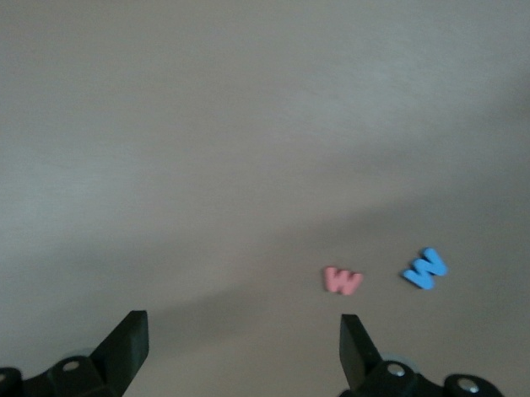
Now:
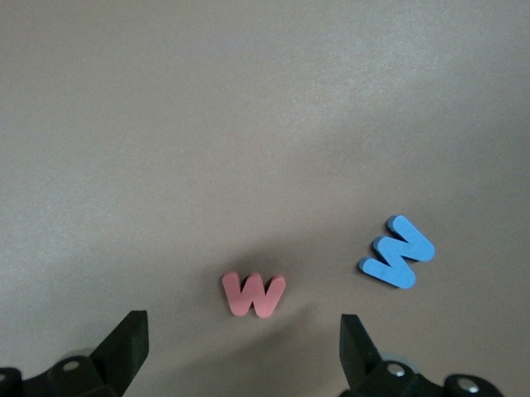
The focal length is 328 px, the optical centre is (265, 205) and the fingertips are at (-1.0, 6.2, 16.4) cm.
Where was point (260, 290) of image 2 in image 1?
[346, 279]
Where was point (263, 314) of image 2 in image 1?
[346, 293]
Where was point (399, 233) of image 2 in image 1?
[427, 258]
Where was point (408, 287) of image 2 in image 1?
[428, 288]
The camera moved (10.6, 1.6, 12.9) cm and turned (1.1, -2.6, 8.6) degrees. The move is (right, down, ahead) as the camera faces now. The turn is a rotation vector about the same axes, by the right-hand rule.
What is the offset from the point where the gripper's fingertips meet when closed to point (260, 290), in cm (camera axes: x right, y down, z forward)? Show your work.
Match in image 1: (346, 279)
Lens distortion: small
Corrected for the turn = (346, 279) rotated by (-1.1, 2.6, -8.6) degrees = (373, 272)
Disparity in x = 373 - 260 = 113 px
Pixels from centre = 373 - 265 = 108 px
Depth = (focal length * move right - pixels from centre * move ahead) / disparity = (328 * 10.6 - 108 * 12.9) / 113 = (3476.8 - 1393.2) / 113 = 2083.6 / 113 = 18.4 cm
Right of the camera = (x - centre x) * depth / focal length = (260 - 265) * 18.4 / 328 = -0.3 cm
Down from the camera = (y - centre y) * depth / focal length = (290 - 205) * 18.4 / 328 = 4.8 cm
From the fingertips = (right, down, depth) - fingertips = (-0.3, 4.8, 18.4) - (-1.0, 6.2, 16.4) = (0.7, -1.4, 2.0) cm
Would closing now pinch that exact spot? no
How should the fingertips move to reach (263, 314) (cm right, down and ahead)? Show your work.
Match in image 1: (346, 293)
Lens distortion: small
Corrected for the turn = (346, 293) rotated by (-1.1, 2.6, -8.6) degrees = (375, 286)
Disparity in x = 375 - 263 = 112 px
Pixels from centre = 375 - 265 = 110 px
Depth = (focal length * move right - pixels from centre * move ahead) / disparity = (328 * 10.6 - 110 * 12.9) / 112 = (3476.8 - 1419) / 112 = 2057.8 / 112 = 18.4 cm
Right of the camera = (x - centre x) * depth / focal length = (263 - 265) * 18.4 / 328 = -0.1 cm
Down from the camera = (y - centre y) * depth / focal length = (314 - 205) * 18.4 / 328 = 6.1 cm
From the fingertips = (right, down, depth) - fingertips = (-0.1, 6.1, 18.4) - (-1.0, 6.2, 16.4) = (0.9, -0.1, 2.0) cm
Would closing now pinch that exact spot? no
